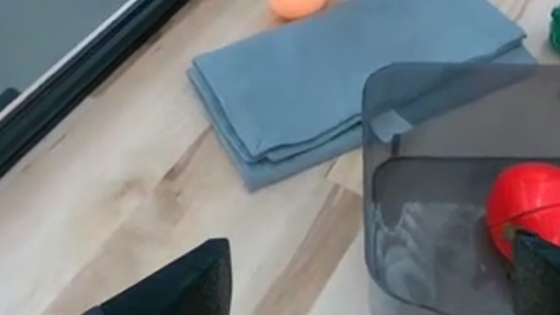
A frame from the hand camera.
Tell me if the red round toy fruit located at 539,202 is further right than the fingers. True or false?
true
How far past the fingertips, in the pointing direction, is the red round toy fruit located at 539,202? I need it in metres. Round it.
0.17
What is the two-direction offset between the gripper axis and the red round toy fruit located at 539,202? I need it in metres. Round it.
right: 0.11, then down: 0.06
